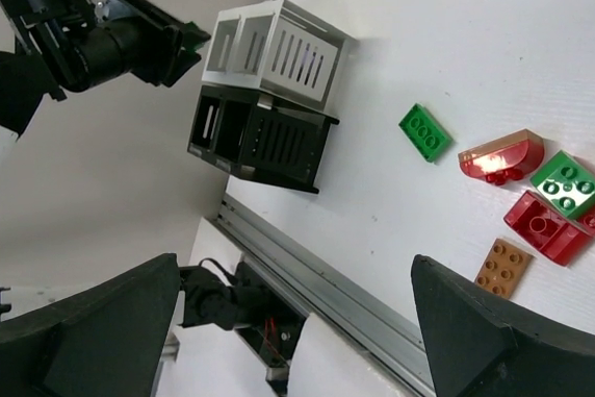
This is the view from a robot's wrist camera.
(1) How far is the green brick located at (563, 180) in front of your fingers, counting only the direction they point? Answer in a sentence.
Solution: Along the gripper's pointing direction, the green brick located at (563, 180) lies ahead of the fingertips by 12.9 cm.
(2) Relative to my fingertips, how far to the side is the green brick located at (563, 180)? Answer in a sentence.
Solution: The off-center distance of the green brick located at (563, 180) from the gripper centerline is 19.1 cm to the right.
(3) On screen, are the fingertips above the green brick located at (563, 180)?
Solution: No.
